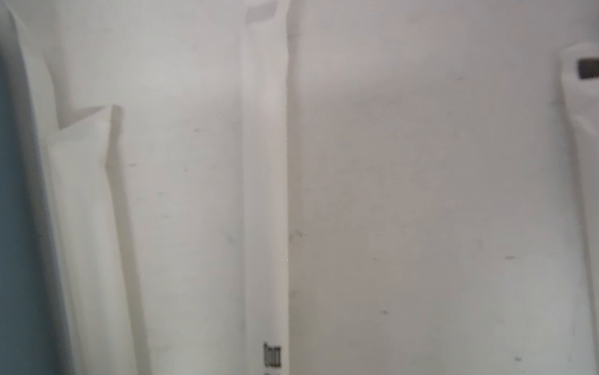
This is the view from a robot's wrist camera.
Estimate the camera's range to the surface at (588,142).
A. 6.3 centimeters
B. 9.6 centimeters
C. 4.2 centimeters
B. 9.6 centimeters
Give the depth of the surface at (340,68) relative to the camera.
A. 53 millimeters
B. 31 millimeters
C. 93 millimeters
C. 93 millimeters
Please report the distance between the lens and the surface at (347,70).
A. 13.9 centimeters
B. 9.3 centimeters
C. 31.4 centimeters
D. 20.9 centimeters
B. 9.3 centimeters
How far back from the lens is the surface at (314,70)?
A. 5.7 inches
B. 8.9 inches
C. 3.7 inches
C. 3.7 inches
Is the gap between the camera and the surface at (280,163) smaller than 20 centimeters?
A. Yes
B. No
A. Yes
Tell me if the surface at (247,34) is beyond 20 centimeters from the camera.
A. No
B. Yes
A. No
